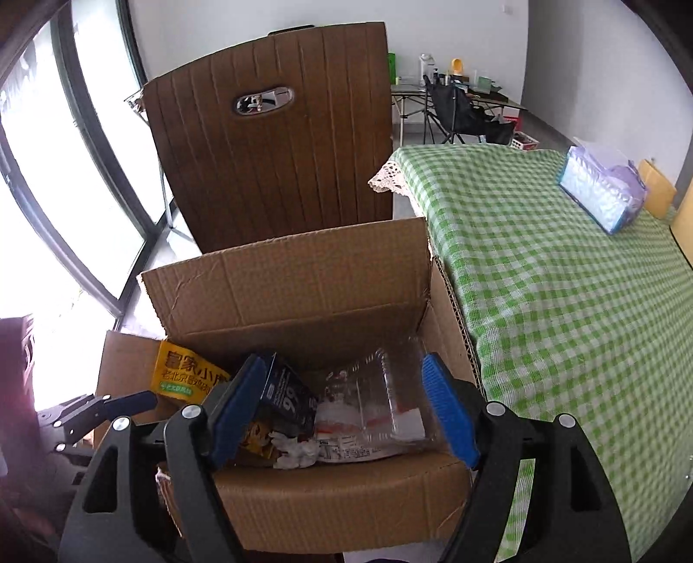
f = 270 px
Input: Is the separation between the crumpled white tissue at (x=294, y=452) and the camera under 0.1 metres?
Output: No.
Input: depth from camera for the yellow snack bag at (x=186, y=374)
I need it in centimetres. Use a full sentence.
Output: In camera coordinates, the yellow snack bag at (x=186, y=374) has a depth of 23.9 centimetres.
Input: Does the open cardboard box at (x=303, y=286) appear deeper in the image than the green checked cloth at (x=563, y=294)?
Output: Yes.
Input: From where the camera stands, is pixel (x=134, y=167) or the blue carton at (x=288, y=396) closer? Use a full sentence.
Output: Between pixel (x=134, y=167) and the blue carton at (x=288, y=396), the one closer to the camera is the blue carton at (x=288, y=396).
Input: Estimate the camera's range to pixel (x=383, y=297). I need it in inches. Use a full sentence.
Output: In this image, the depth of pixel (x=383, y=297) is roughly 9.7 inches.
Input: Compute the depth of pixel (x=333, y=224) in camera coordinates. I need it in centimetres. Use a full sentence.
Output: The distance between the lens and pixel (x=333, y=224) is 45.6 centimetres.
